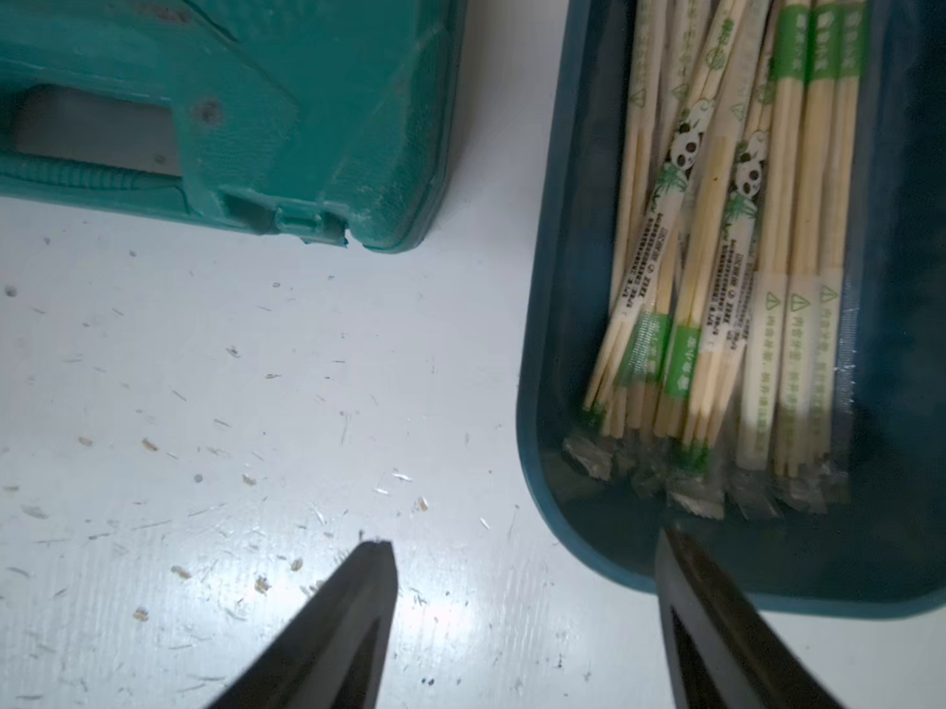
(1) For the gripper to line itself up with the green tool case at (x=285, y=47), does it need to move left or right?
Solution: left
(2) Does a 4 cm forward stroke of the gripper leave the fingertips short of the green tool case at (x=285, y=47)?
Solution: Yes
